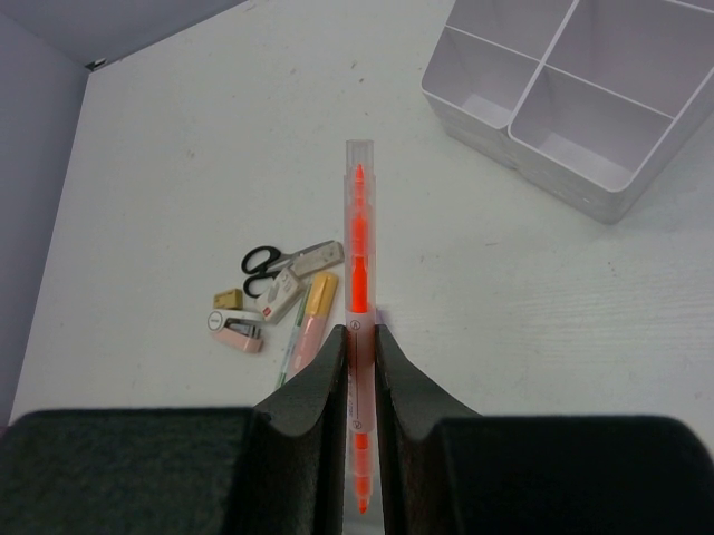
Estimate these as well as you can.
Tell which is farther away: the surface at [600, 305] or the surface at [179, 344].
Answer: The farther one is the surface at [179, 344].
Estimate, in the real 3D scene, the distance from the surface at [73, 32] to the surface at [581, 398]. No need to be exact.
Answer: My estimate is 953 millimeters.
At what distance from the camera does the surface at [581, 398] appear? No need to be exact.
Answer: Somewhere near 322 millimeters.
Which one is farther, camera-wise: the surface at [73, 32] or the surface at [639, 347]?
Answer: The surface at [73, 32] lies farther out.
